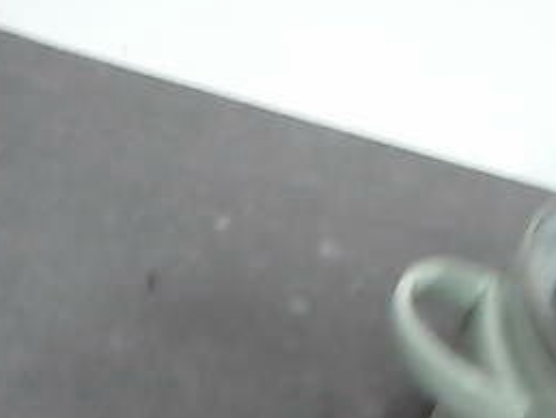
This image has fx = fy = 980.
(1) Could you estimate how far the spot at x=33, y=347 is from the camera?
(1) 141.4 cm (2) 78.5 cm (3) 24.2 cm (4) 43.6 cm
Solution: (4)
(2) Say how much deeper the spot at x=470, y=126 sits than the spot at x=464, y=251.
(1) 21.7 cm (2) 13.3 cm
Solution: (2)
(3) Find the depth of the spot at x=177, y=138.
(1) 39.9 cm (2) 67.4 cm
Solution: (2)
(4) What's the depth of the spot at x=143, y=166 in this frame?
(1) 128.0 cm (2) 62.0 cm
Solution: (2)
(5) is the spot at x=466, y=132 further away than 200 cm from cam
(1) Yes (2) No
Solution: (2)
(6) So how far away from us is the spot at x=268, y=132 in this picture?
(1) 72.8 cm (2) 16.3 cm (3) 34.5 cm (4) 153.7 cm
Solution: (1)
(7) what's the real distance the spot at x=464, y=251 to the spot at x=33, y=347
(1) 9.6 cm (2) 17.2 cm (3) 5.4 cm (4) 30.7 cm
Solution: (4)
